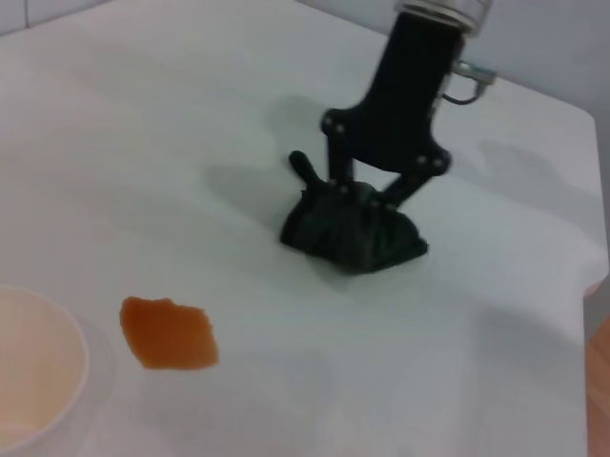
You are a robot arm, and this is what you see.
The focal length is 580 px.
Range to the rag? It may not be in the frame, in which case answer "can't see it".

Somewhere near 0.408 meters.

Report the point-to-point distance between the point at (x=250, y=373) and the point at (x=346, y=386).

Approximately 0.057 meters.

Where in the image can you see the white cup? It may not be in the frame, in which case answer "can't see it".

(x=33, y=376)

distance from the point at (x=548, y=358) to the point at (x=220, y=242)?

roughly 0.239 meters

